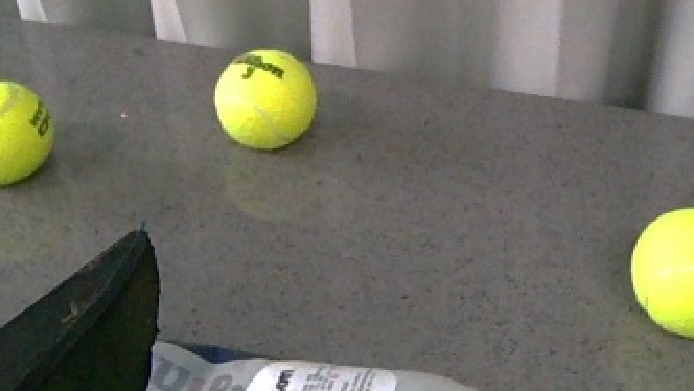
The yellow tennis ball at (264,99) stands 67 millimetres high.
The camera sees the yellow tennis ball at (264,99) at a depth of 557 millimetres.
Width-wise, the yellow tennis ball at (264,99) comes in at 70 millimetres.
